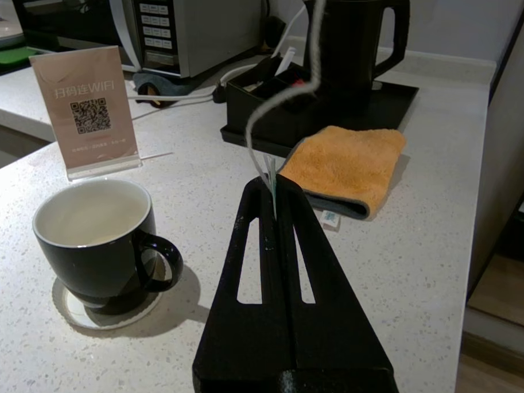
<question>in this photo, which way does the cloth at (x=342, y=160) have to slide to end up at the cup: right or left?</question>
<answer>Left</answer>
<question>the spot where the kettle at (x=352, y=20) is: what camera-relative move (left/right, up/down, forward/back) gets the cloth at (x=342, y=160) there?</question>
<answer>Right: 4.5 cm, up: 23.4 cm, forward: 10.3 cm</answer>
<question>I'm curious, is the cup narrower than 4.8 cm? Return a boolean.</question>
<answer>False</answer>
